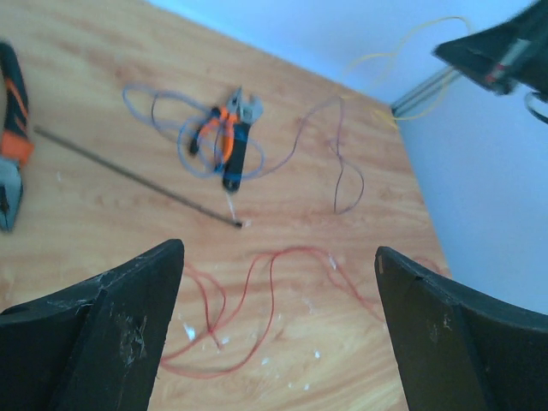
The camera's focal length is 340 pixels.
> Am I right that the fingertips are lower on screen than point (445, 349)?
no
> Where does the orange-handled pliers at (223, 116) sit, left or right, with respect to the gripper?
left
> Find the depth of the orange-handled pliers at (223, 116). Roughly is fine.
48cm
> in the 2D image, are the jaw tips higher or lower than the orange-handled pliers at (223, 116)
lower
